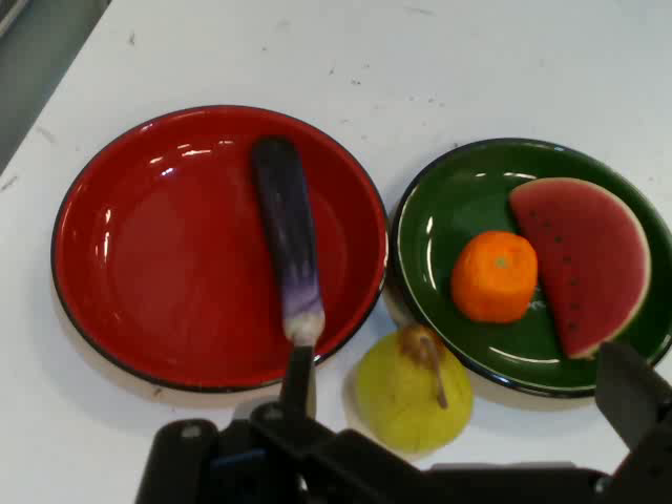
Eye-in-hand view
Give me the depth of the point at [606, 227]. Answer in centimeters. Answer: 46.5 cm
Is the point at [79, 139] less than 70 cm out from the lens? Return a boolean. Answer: true
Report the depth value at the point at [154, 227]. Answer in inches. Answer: 19.7 in
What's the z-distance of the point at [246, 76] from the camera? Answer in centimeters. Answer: 58.8 cm
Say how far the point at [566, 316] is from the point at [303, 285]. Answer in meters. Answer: 0.194 m
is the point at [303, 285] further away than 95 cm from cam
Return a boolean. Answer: false
